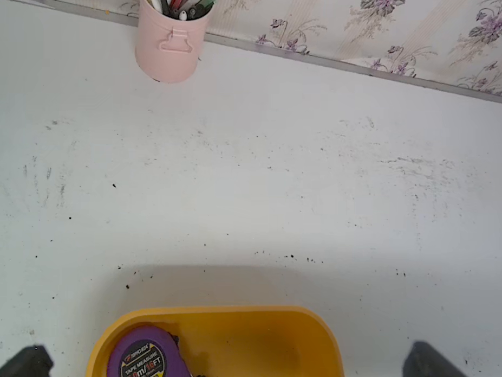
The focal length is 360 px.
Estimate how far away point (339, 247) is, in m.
0.49
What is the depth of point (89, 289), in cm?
39.0
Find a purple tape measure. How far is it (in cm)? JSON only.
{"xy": [149, 372], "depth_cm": 34.2}
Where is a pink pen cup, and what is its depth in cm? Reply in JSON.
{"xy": [170, 40], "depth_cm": 45.1}
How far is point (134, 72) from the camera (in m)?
0.52
